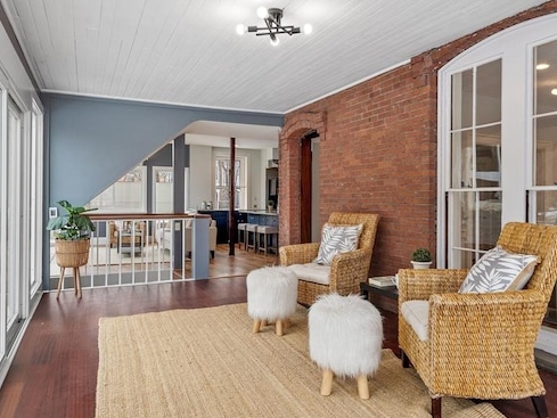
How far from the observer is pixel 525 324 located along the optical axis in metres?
2.04

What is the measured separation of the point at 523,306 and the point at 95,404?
7.55 ft

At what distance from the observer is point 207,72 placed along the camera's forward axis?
4.30m

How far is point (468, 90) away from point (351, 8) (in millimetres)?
1347

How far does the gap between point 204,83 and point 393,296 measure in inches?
125

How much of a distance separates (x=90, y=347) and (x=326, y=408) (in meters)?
1.92

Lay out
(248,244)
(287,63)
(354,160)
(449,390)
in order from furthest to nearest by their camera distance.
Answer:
(248,244), (354,160), (287,63), (449,390)

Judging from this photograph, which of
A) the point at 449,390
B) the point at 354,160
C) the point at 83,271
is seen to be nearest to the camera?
the point at 449,390

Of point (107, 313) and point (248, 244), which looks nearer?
point (107, 313)

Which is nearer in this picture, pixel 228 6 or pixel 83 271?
pixel 228 6

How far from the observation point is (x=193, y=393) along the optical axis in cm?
239

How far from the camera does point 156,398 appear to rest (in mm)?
2337

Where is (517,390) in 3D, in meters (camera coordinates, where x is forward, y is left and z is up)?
(2.05, -1.20, -0.91)

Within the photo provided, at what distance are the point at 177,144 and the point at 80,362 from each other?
4.80m

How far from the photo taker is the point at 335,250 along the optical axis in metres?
4.20

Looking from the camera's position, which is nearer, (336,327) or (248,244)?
(336,327)

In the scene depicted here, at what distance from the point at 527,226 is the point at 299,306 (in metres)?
2.39

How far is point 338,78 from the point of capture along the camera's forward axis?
4.55 m

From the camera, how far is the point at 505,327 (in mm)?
2030

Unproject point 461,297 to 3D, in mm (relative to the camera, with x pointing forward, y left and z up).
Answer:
(2023, -907, -438)

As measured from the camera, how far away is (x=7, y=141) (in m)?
3.05

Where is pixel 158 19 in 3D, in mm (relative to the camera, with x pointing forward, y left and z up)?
(3026, 878, 1393)

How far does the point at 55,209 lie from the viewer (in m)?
5.13
